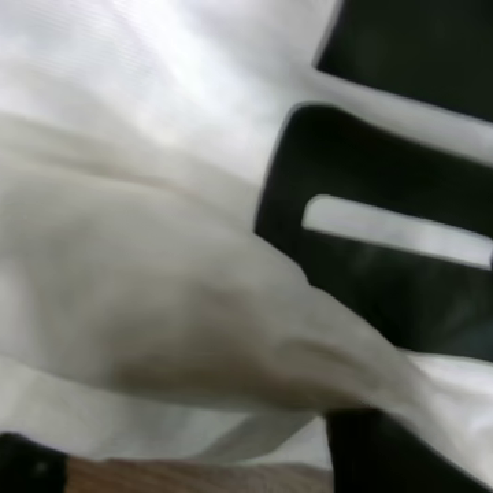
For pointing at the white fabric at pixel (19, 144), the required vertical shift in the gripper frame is up.
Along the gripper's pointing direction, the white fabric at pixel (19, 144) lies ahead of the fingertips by 2.2 cm.
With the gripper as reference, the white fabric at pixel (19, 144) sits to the left.
